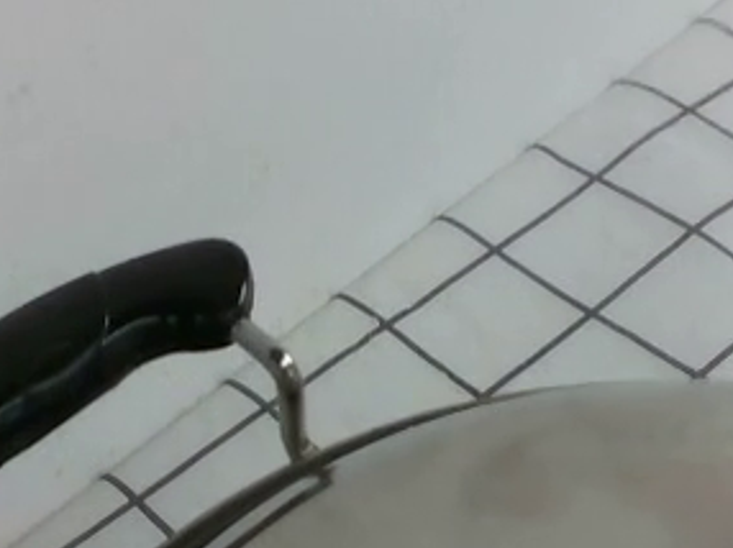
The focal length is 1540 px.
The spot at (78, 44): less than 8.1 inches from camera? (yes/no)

No

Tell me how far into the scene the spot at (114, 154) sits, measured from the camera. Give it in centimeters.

Approx. 40.9 centimeters

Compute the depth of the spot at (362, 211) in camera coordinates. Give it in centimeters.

Approx. 51.1 centimeters

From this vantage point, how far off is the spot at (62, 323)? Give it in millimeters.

Approx. 310 millimeters

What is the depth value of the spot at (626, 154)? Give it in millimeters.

Approx. 574 millimeters

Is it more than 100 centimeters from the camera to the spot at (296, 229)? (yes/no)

No

